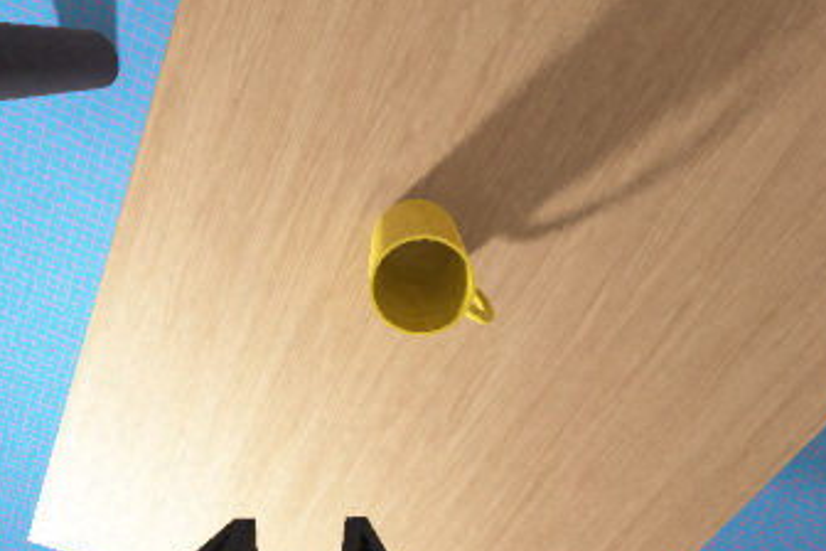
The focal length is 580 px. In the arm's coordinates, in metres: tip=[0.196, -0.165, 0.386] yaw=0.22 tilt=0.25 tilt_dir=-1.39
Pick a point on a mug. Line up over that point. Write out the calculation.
Mug: at (421, 271)
Where the gripper would land: (360, 197)
Offset right in the picture ≈ 0.054 m
Offset up in the picture ≈ -0.065 m
Picture right, in the arm's axes = (cos(yaw), sin(yaw)) = (cos(0.22), sin(0.22)) = (0.976, 0.218)
Picture up, in the arm's axes = (-sin(yaw), cos(yaw)) = (-0.218, 0.976)
Move = offset right × picture right + offset up × picture up = 0.054 × (0.976, 0.218) + (-0.065) × (-0.218, 0.976) = (0.067, -0.052) m
New position = tip + move = (0.196, -0.165) + (0.067, -0.052) = (0.263, -0.217) m
Length of the move = √(0.067² + (-0.052)²) = 0.085 m
Lined up to begin with (within 0.02 m)? 0.085 ≥ 0.02, so no
